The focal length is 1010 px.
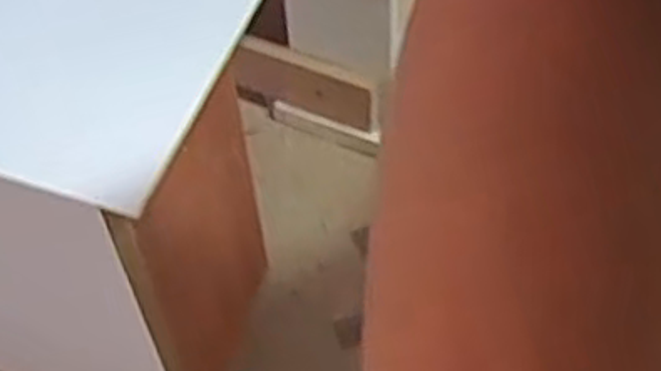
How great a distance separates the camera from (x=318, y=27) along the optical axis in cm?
102.8

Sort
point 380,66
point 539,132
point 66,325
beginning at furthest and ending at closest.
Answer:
point 380,66 > point 66,325 > point 539,132

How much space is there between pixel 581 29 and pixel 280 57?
0.894m

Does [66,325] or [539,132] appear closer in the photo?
[539,132]

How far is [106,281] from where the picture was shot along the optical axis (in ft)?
2.495

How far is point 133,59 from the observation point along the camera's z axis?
0.731 meters

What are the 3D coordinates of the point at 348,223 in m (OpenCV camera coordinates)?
(0.019, 0.039, 1.087)

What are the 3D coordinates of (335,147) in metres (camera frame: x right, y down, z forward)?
(0.006, -0.043, 1.133)

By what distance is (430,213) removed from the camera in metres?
0.226

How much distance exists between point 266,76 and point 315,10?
0.442ft

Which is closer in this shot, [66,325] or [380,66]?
[66,325]

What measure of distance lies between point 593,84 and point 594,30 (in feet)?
0.041

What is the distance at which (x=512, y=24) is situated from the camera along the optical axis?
22.9 centimetres

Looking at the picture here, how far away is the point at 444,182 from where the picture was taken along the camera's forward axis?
22.7cm

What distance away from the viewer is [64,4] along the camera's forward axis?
73.7 cm

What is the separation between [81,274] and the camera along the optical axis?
775 millimetres

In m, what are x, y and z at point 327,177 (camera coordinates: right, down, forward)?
(-0.004, -0.009, 1.119)

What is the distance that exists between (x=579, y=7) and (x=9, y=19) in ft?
1.949

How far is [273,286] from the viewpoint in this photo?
1.021m

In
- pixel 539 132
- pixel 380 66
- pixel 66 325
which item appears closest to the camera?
pixel 539 132

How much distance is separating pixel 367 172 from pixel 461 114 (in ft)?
2.910
